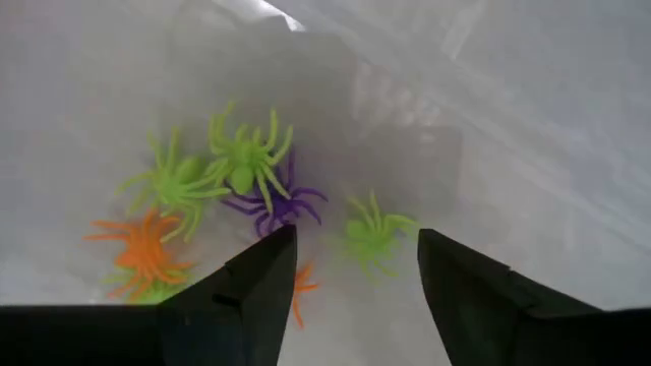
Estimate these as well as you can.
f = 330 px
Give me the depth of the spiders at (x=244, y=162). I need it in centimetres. About 10 cm.
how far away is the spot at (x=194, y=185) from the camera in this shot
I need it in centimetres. About 10 cm.
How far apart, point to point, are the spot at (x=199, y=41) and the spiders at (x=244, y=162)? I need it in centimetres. About 4 cm.
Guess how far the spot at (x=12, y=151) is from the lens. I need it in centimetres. About 10 cm.
